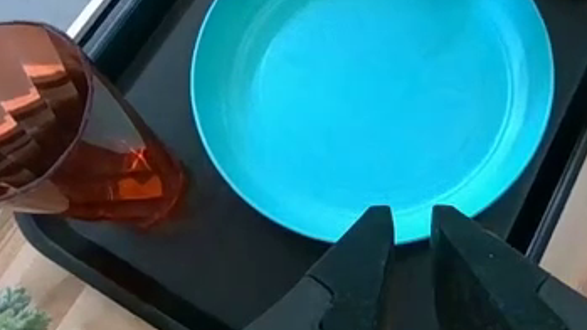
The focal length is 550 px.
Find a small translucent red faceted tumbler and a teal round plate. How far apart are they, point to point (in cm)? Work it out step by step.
Small translucent red faceted tumbler: at (29, 140), depth: about 30.2 cm
Teal round plate: at (372, 63), depth: about 41.6 cm
Difference in the image plane: about 20.1 cm
Depth difference = 41.6 - 30.2 = 11.4 cm
Distance = sqrt(difference in the image plane^2 + depth difference^2) = sqrt(20.1^2 + 11.4^2) = 23.1 cm
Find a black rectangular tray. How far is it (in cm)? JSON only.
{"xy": [197, 275], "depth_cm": 37.2}
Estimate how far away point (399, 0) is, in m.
0.432
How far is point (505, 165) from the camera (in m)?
0.368
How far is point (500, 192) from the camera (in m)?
0.353
